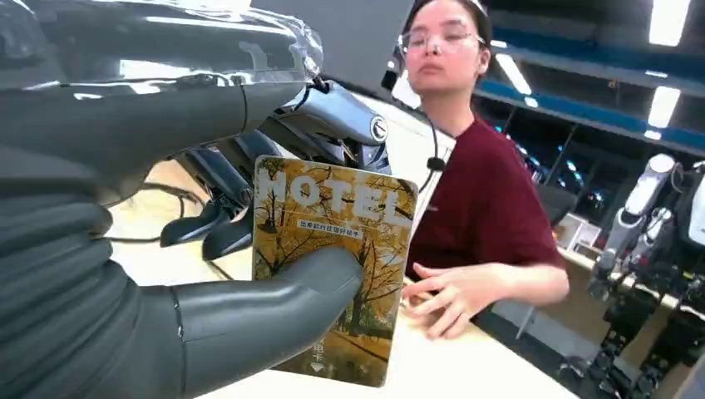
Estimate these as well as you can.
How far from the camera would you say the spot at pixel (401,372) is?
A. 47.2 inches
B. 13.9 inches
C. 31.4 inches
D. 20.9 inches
B. 13.9 inches
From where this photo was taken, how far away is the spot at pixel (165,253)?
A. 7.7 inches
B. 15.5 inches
B. 15.5 inches
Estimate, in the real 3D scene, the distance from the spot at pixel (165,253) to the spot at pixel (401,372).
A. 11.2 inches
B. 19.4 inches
A. 11.2 inches
